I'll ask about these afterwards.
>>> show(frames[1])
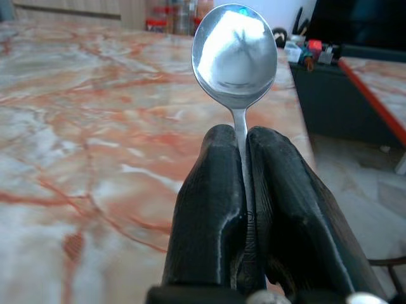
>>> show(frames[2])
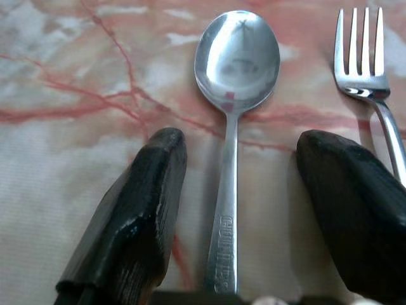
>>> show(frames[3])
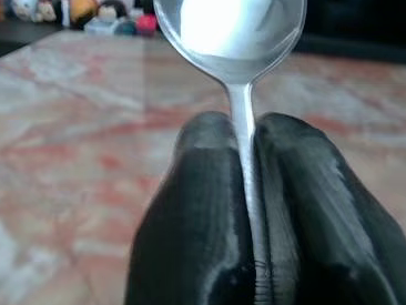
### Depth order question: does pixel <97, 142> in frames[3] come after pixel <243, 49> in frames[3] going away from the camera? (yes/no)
Yes

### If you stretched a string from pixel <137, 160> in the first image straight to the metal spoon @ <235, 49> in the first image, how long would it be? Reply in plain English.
~15.6 centimeters

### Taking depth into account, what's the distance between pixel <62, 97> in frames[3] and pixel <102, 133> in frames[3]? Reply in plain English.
Somewhere around 10.7 centimeters.

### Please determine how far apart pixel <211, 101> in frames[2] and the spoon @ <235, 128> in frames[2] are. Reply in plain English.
I get 1.7 centimeters.

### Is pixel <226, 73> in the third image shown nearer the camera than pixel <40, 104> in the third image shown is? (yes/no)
Yes

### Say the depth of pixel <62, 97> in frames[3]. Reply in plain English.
48.6 centimeters or so.

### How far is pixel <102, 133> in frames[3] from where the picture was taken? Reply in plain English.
Roughly 40.8 centimeters.

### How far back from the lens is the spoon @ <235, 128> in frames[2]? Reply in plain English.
Around 10.4 centimeters.

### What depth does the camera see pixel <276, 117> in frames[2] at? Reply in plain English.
It's 10.9 centimeters away.

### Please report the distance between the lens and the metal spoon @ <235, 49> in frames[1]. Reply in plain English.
Maybe 11.9 centimeters.

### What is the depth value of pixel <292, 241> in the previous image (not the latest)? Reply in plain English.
That's 8.2 centimeters.

